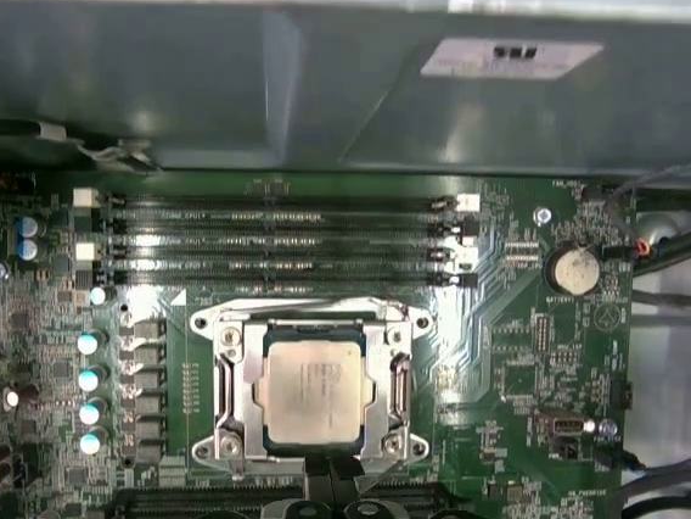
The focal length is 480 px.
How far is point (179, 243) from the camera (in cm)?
19.9
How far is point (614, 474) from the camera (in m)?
0.220
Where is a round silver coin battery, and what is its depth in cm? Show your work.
Position in the image: (576, 268)
Opposite edges: (560, 254), (594, 288)
Span in pixels = √((594 − 560)² + (288 − 254)²) = 48 px
True span ≈ 2.1 cm
Distance from the camera = focal length × true span / span in pixels = 480 × 2.1 / 48 = 21.0 cm
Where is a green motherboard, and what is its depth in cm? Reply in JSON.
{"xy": [522, 360], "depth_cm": 21.3}
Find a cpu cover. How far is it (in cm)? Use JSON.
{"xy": [310, 321], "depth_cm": 20.1}
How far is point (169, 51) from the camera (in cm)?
9.9
